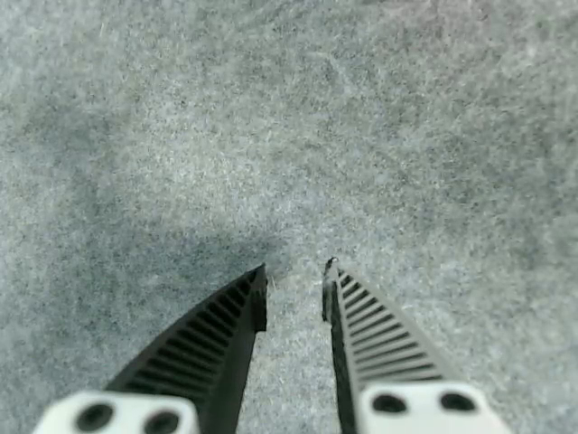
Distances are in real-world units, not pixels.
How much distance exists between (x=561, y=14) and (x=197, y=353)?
0.15 metres

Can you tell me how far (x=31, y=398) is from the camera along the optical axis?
0.18 metres

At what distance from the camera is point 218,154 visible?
16.0 centimetres

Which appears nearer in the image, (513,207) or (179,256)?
(513,207)

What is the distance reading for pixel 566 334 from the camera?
0.13m

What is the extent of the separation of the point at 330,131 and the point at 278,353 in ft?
0.28

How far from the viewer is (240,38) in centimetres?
15.8

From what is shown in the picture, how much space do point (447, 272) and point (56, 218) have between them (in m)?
0.16

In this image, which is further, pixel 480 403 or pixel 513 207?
pixel 513 207

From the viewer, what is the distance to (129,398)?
2.97 inches

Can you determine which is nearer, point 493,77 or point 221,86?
point 493,77

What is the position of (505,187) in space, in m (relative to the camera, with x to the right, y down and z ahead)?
(0.071, -0.010, 0.135)

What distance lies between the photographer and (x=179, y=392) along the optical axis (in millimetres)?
82

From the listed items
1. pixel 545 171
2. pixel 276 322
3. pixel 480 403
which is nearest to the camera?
pixel 480 403

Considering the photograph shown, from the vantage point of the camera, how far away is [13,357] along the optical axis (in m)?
0.18

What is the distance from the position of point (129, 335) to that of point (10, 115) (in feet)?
0.37

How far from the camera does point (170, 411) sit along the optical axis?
73 millimetres

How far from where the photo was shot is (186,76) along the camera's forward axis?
163 mm

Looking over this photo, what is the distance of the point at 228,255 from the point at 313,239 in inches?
1.37

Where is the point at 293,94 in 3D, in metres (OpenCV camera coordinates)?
(0.001, -0.046, 0.153)

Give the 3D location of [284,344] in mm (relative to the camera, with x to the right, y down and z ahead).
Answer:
(-2, 49, 155)

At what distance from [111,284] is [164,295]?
0.99 inches

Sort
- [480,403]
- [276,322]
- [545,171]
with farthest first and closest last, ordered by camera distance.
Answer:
[276,322], [545,171], [480,403]
